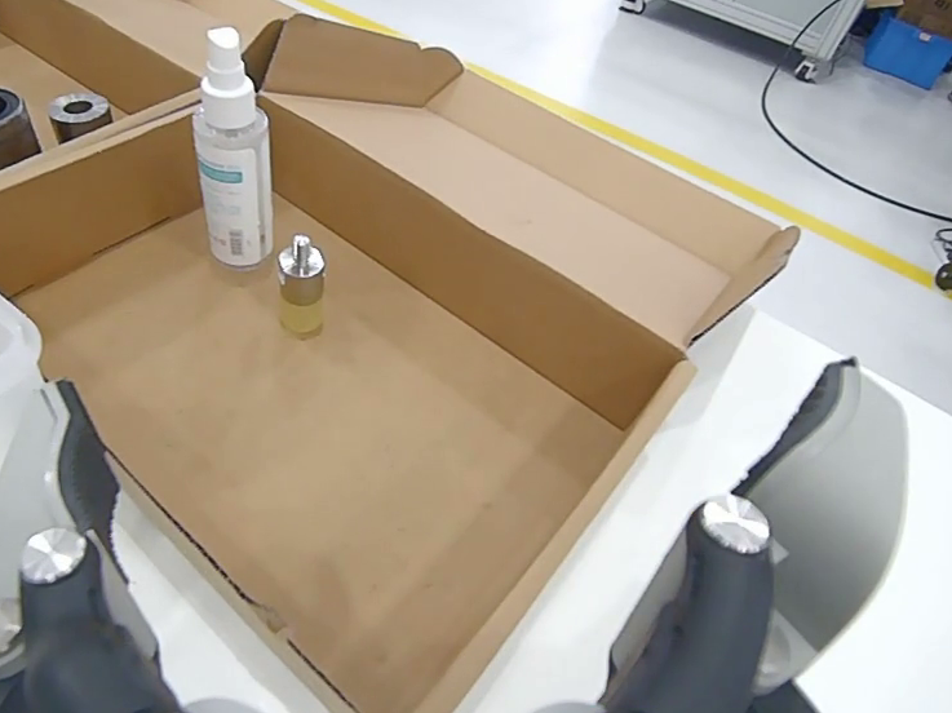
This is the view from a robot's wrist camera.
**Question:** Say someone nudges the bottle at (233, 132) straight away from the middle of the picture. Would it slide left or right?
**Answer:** left

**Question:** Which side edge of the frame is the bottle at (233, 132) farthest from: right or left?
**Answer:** right

